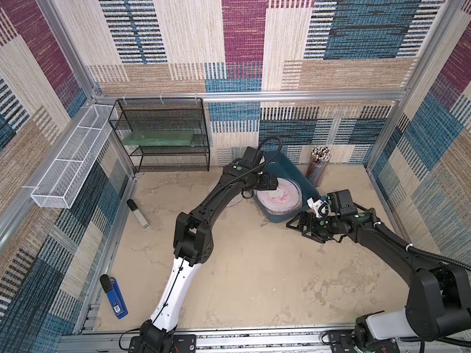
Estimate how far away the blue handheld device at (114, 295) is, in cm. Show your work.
Physical size ≈ 16.1 cm
Endpoints: (104, 273), (125, 317)
Apparent size = √((125 − 104)² + (317 − 273)²) = 49 px
Focal length ≈ 250 px
Distance from the camera = focal length × physical size ÷ apparent size = 250 × 16.1 ÷ 49 = 82.1 cm
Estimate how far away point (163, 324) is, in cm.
64.8
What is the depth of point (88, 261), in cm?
91.7
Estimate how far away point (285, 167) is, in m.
1.190
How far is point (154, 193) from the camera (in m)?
1.143
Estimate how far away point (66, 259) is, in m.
0.808
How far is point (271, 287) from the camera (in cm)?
86.2
